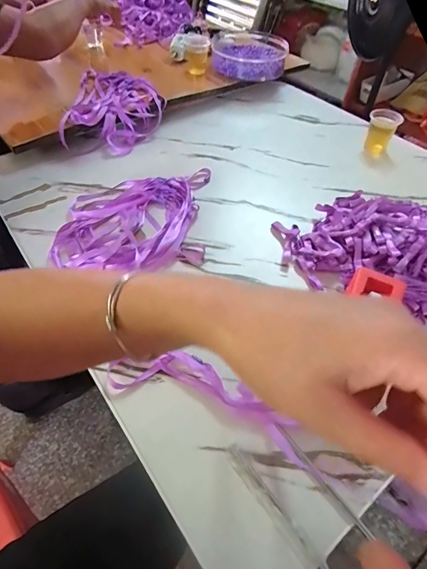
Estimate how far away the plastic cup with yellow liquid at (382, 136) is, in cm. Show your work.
Edges: (393, 110), (367, 155)
Actual size ~ 10.9 cm
Size in pixels = sqrt((393 - 367)**2 + (155 - 110)**2) = 52 px
Focal length ~ 350 px
Distance = focal length * actual size / size in pixels = 350 * 10.9 / 52 = 73.4 cm
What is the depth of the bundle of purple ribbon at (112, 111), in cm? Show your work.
Edges: (62, 116), (162, 116)
Actual size ~ 21.7 cm
Size in pixels = 162 - 62 = 100 px
Distance = focal length * actual size / size in pixels = 350 * 21.7 / 100 = 76.0 cm
